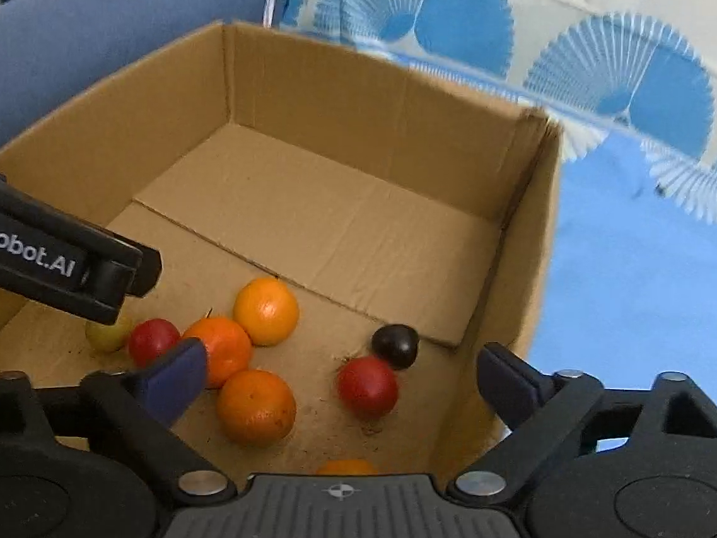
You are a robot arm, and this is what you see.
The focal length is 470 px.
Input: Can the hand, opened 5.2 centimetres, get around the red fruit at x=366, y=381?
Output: Yes
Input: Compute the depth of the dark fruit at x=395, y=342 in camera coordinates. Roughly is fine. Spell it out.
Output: Twenty-six centimetres
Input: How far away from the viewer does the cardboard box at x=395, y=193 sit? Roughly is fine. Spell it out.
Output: Thirty-eight centimetres
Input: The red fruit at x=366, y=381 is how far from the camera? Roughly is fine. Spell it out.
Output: Twenty-four centimetres
